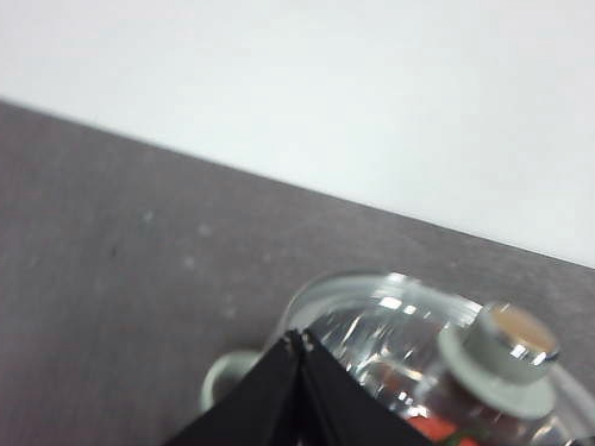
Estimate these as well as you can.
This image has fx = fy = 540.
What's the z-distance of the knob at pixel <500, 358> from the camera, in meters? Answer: Looking through the camera, the knob at pixel <500, 358> is about 0.279 m away.
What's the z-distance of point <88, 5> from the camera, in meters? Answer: Looking through the camera, point <88, 5> is about 0.654 m away.
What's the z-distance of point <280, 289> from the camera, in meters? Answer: Looking through the camera, point <280, 289> is about 0.582 m away.
